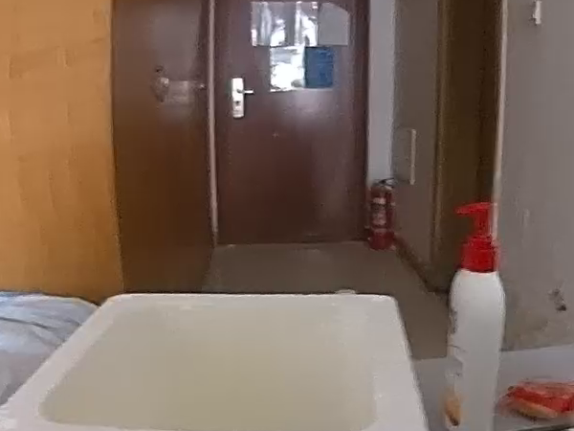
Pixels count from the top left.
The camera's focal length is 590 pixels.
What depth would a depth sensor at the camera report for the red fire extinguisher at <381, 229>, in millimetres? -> 3875
